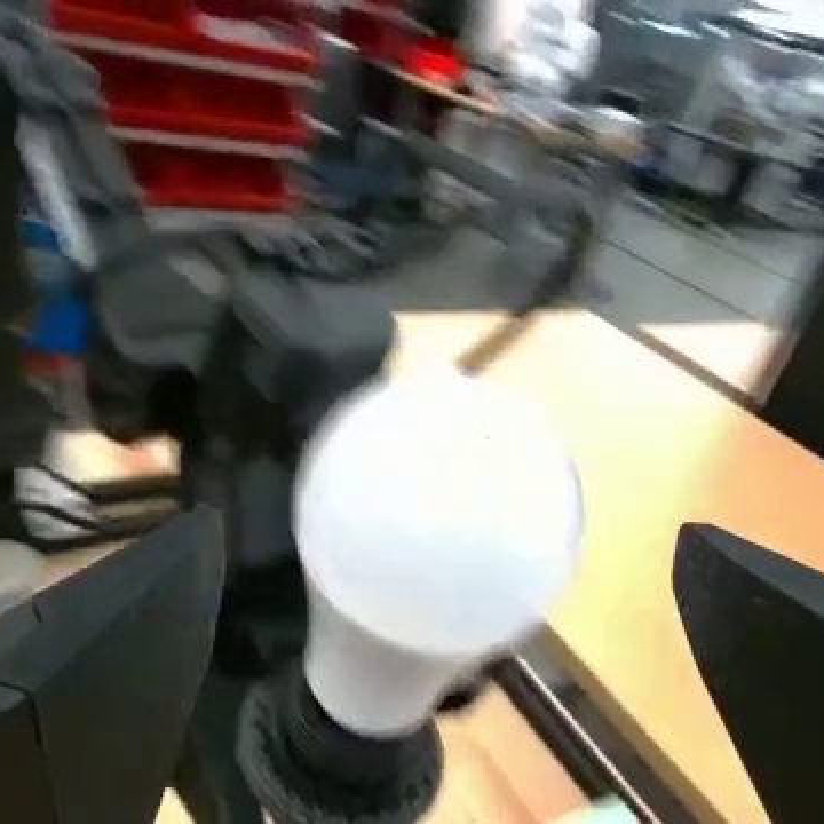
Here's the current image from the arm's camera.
Input: Is the gripper going to be short of the black socket at (333, 738) even after moving 7cm in the direction it points?
Options: Yes | No
Output: No
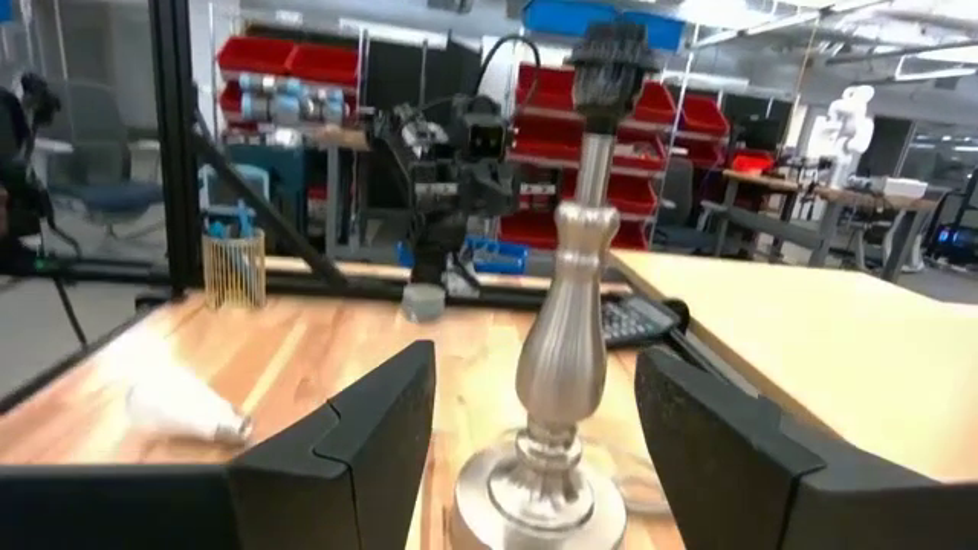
Input: Is the gripper going to be short of the light bulb at (184, 411) even after moving 50cm in the direction it points?
Options: Yes | No
Output: No
